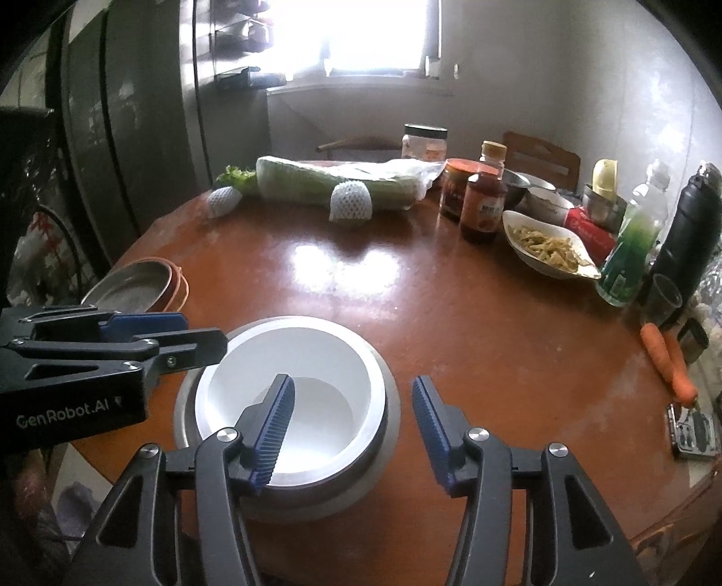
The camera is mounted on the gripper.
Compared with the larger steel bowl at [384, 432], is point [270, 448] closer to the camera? Yes.
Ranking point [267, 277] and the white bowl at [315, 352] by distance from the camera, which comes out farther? point [267, 277]
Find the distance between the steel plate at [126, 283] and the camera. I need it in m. 0.267
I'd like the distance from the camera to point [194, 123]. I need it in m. 0.674
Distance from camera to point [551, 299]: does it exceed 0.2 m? Yes.
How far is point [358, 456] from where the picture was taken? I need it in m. 0.119
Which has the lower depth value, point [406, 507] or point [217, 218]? point [406, 507]
